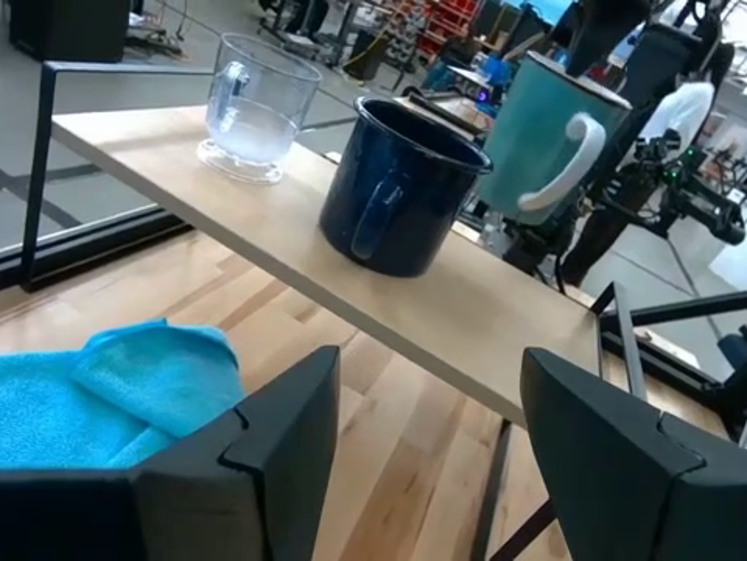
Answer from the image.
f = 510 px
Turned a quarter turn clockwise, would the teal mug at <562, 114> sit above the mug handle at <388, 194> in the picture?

no

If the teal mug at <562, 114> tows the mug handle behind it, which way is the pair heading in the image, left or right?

right

